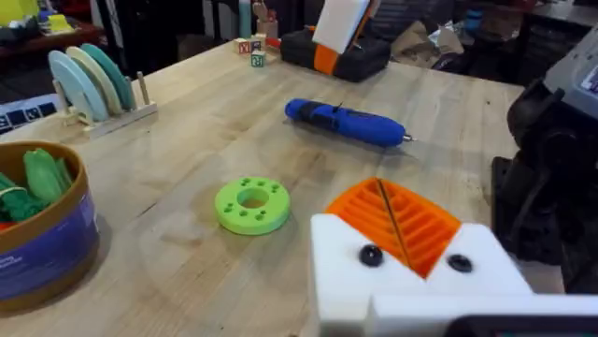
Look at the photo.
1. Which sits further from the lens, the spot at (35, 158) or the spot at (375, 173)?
the spot at (375, 173)
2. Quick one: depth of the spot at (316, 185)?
46.5 centimeters
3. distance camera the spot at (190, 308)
30.8 centimeters
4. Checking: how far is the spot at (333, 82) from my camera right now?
77.1 centimeters
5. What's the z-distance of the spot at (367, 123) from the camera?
53.7 centimeters
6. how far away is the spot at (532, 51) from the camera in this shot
157.1 centimeters
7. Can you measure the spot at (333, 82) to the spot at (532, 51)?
133.4 centimeters
